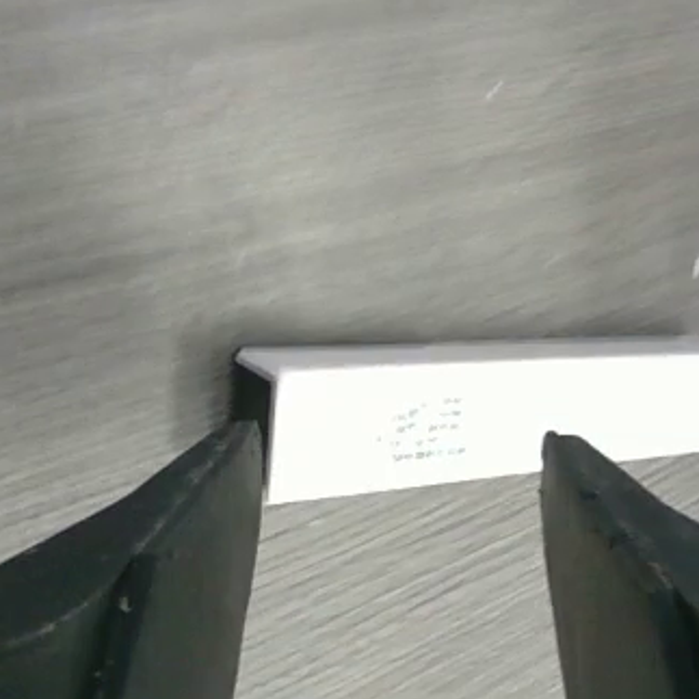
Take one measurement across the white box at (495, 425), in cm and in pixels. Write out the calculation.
Physical size ≈ 3.1 cm
Edge pixels: (494, 344), (497, 474)
Size in pixels = √((497 − 494)² + (474 − 344)²) = 130 px
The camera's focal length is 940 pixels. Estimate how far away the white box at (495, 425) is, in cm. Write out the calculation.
Distance = focal length × physical size ÷ size in pixels = 940 × 3.1 ÷ 130 = 22.4 cm
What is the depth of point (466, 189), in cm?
23.6
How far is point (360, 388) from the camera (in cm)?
20.2
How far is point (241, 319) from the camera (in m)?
0.210
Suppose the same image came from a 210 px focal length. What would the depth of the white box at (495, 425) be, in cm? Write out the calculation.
Distance = focal length × physical size ÷ size in pixels = 210 × 3.1 ÷ 130 = 5.0 cm
